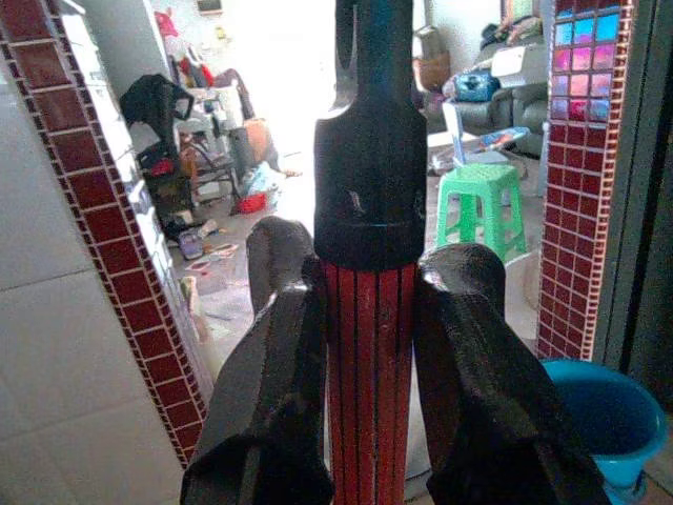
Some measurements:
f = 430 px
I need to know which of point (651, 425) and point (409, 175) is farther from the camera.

point (651, 425)

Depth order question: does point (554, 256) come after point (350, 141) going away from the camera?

yep

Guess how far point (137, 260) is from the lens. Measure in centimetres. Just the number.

61

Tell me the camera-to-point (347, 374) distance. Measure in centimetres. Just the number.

10

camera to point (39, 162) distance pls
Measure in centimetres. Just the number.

53

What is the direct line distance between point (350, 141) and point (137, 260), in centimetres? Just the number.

61

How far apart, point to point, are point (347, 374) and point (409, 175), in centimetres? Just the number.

5

